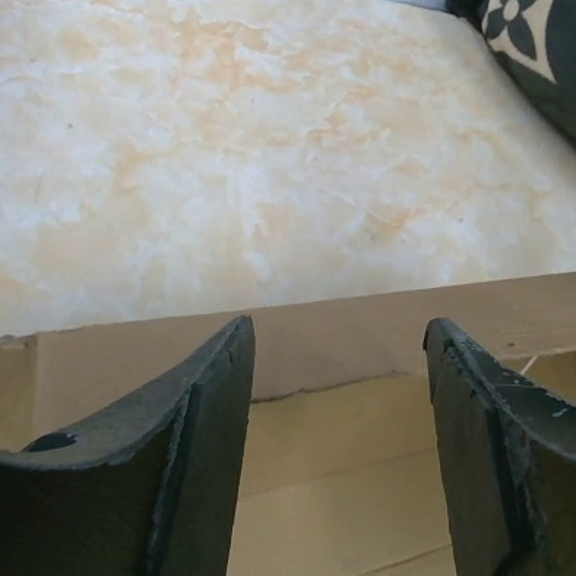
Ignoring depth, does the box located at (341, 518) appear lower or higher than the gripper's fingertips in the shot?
The box located at (341, 518) is lower in the shot.

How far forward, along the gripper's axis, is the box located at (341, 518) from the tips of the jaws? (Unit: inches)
1 inch.

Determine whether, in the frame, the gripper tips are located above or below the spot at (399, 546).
In the frame, the gripper tips are above the spot at (399, 546).

